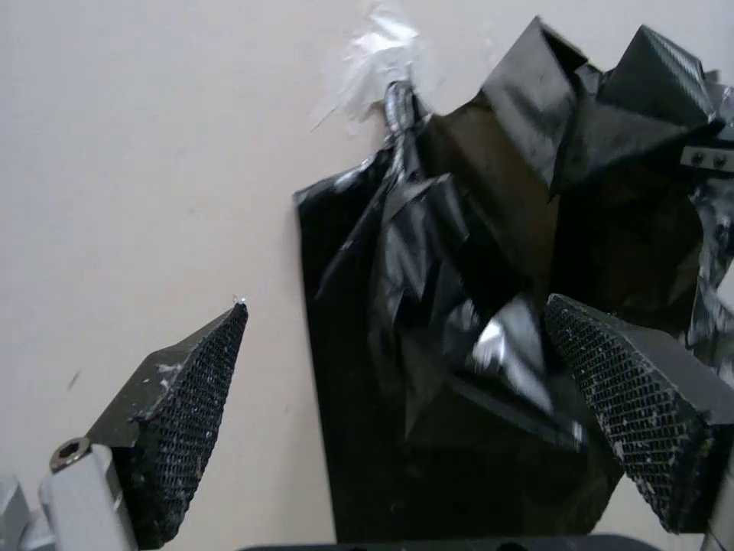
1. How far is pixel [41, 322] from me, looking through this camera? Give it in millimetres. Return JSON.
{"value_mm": 331}
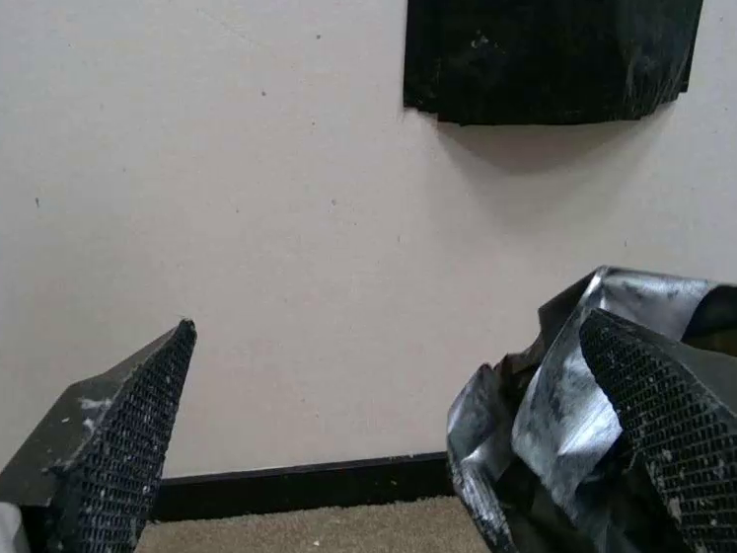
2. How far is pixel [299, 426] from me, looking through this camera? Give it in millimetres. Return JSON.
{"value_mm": 640}
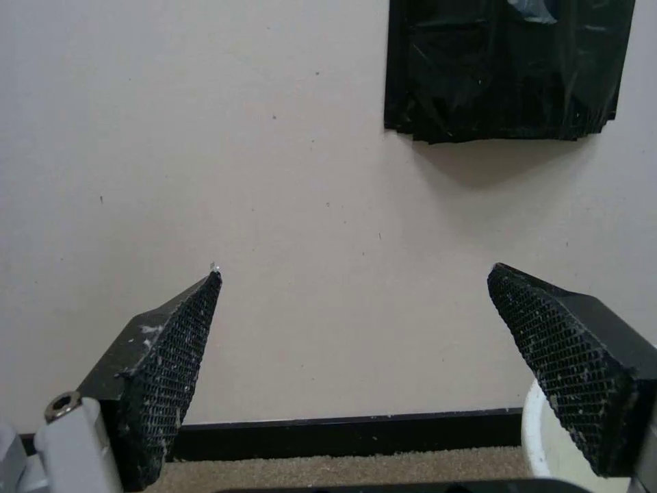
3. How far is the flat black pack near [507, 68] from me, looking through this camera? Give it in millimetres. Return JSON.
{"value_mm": 403}
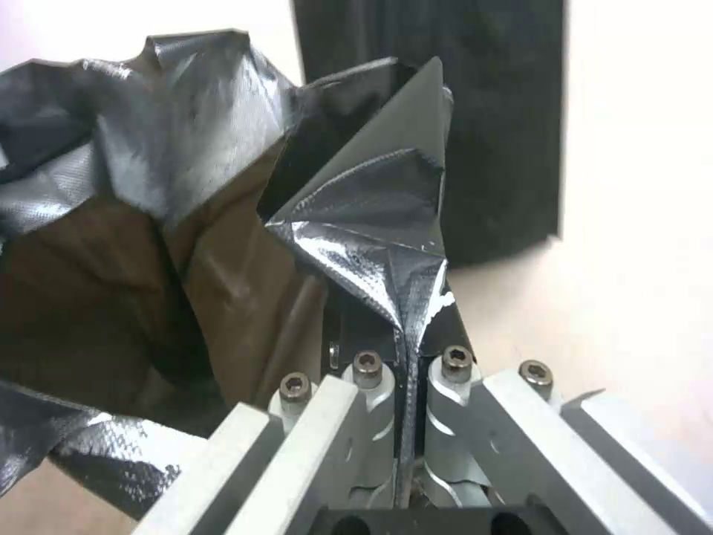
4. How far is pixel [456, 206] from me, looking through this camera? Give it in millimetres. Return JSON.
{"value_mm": 441}
